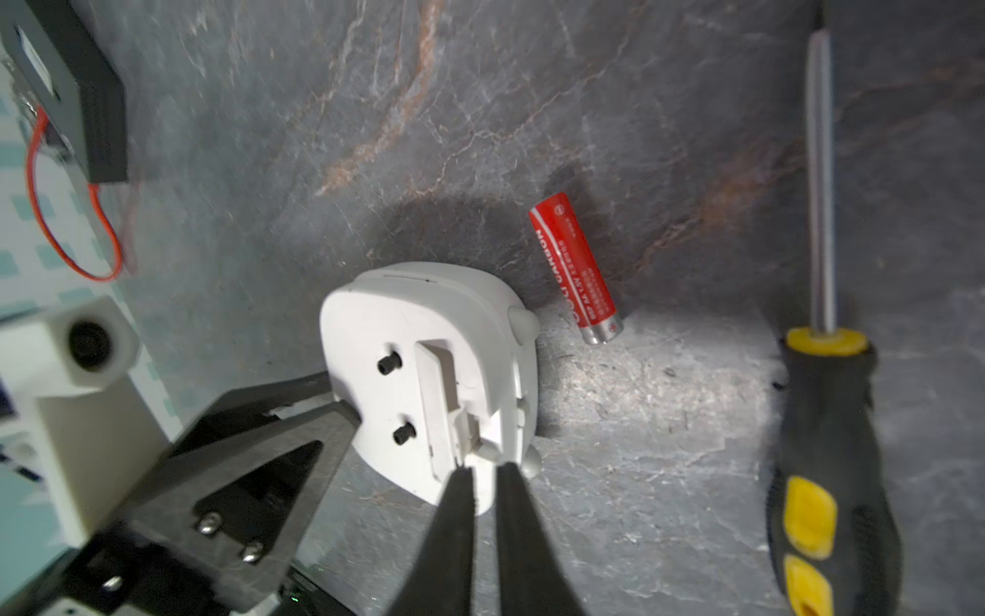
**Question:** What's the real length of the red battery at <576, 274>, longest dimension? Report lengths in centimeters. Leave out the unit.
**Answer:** 4.7

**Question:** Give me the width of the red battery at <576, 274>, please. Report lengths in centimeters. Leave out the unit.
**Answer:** 1.3

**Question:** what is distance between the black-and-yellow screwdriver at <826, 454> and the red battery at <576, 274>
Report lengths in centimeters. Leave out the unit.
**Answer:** 7.5

